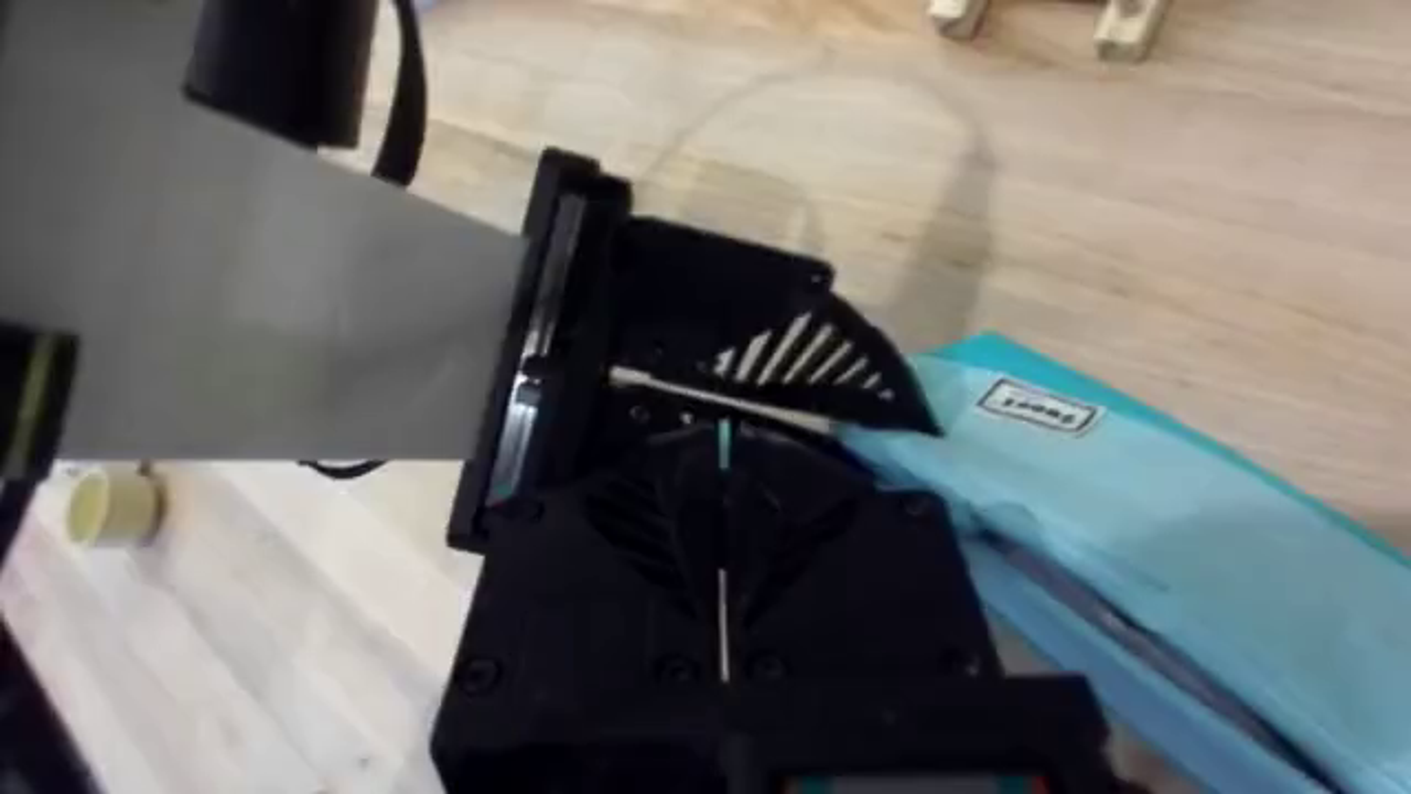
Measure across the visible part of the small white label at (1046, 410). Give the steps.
Real size ≈ 3.2 cm
Edges: (987, 392), (1092, 425)
Size in pixels = sqrt((1092 - 987)^2 + (425 - 392)^2) = 110 px
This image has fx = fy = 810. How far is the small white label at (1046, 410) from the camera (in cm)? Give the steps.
Distance = focal length * real size / size in pixels = 810 * 3.2 / 110 = 23.6 cm
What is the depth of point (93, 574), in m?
0.611
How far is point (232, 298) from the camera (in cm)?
12.7
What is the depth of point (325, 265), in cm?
14.1
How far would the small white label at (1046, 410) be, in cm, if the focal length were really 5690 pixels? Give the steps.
Distance = focal length * real size / size in pixels = 5690 * 3.2 / 110 = 165.5 cm
